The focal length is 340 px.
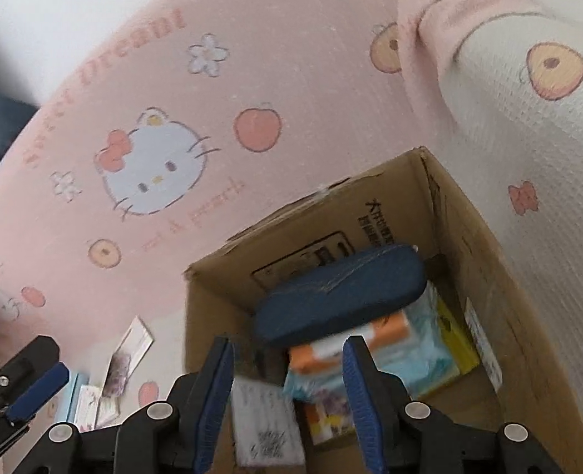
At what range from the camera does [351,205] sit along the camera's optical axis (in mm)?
290

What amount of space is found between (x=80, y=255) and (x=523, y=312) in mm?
663

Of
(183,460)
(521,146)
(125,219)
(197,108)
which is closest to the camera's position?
(183,460)

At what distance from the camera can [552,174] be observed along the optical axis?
0.21m

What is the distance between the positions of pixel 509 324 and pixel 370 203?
155mm

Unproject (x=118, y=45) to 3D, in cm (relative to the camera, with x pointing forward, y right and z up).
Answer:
(36.7, -23.1, 26.2)

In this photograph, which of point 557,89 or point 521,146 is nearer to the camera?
point 557,89

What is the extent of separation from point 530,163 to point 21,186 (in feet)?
2.34

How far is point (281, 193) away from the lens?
20.04 inches

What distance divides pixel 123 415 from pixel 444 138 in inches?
26.76

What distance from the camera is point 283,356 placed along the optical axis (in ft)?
1.17

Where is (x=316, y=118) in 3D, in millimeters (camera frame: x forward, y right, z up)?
(452, 35, 163)

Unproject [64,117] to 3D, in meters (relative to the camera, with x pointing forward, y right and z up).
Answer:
(0.410, -0.337, 0.185)

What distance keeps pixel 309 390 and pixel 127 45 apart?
47.4cm

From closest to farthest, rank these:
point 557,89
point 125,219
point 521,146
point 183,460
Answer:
1. point 183,460
2. point 557,89
3. point 521,146
4. point 125,219

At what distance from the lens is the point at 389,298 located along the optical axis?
25.3 centimetres

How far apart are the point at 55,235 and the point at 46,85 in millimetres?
274

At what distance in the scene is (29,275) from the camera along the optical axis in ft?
1.89

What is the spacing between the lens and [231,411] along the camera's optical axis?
255 mm

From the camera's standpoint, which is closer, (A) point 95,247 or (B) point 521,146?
(B) point 521,146

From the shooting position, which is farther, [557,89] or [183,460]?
[557,89]

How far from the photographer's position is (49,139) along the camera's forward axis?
1.391ft

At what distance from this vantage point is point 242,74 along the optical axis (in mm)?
416
